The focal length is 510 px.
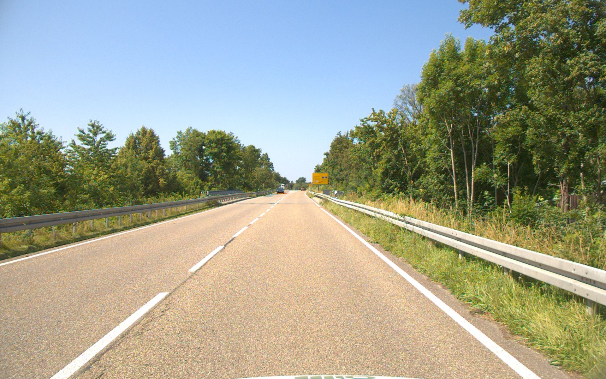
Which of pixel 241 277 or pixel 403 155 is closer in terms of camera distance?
pixel 241 277

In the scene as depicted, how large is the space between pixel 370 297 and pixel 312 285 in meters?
1.10

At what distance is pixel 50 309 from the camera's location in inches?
250

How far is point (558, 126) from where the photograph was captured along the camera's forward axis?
1375 centimetres

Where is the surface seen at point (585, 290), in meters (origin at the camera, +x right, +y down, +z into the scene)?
(2.75, 0.98, 5.05)

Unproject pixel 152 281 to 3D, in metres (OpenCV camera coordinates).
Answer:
(-2.50, 1.46, 8.21)

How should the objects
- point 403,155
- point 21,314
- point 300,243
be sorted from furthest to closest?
point 403,155
point 300,243
point 21,314

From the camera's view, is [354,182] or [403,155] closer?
[403,155]

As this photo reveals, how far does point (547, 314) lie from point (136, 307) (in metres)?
4.77

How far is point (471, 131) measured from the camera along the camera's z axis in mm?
27187

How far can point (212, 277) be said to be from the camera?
8532mm

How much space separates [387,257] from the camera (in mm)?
11018

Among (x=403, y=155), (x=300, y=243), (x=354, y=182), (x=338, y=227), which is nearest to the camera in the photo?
(x=300, y=243)

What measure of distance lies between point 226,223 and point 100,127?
1357 cm

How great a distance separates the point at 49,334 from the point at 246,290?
285 cm

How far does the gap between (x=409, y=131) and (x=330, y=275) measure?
22431 millimetres

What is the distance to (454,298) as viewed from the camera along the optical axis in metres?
6.97

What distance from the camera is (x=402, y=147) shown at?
35.5m

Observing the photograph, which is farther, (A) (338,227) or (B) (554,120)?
(A) (338,227)

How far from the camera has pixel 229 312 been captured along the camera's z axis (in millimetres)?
6192

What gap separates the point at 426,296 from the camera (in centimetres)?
717

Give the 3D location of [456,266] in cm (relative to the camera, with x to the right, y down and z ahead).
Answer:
(233, 119, 798)

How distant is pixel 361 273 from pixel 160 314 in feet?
13.1
